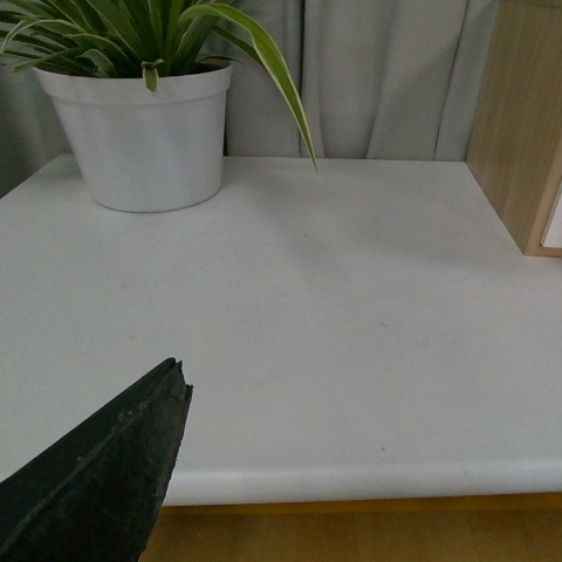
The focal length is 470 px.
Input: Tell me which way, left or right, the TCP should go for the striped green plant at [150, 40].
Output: left
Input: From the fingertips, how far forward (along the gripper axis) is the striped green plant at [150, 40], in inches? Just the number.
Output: 14.6
